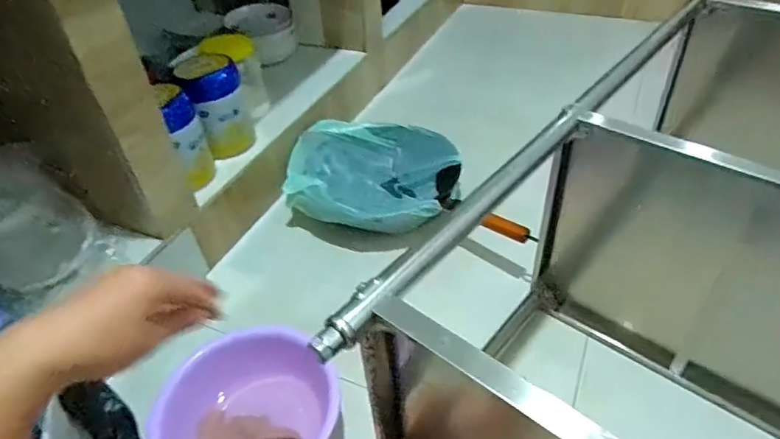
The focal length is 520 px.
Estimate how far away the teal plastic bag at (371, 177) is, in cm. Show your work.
Edge pixels: (286, 169), (459, 190)
Physical size ≈ 39.8 cm
Size in pixels = √((459 - 286)² + (190 - 169)²) = 174 px
Distance from the camera = focal length × physical size / size in pixels = 520 × 39.8 / 174 = 118.9 cm
